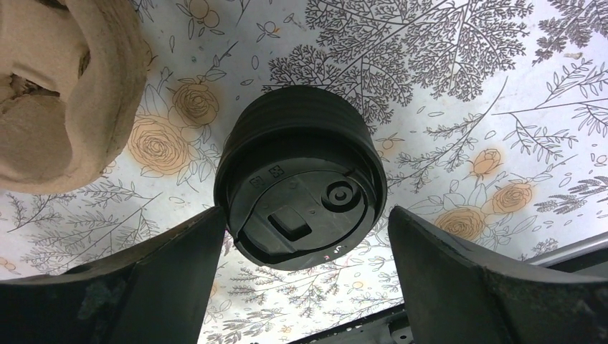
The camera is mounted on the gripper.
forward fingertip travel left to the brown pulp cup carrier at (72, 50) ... 5.5 centimetres
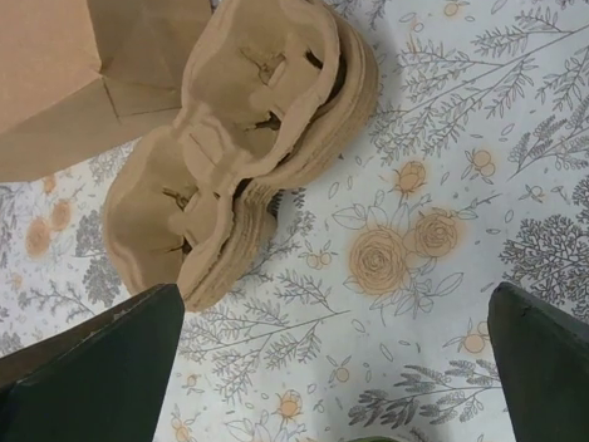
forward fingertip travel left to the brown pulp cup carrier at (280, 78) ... 21.3 centimetres
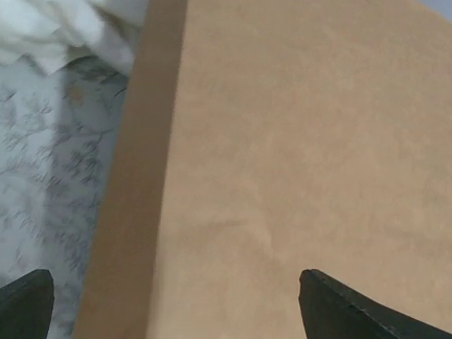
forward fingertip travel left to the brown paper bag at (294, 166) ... 10.7 centimetres
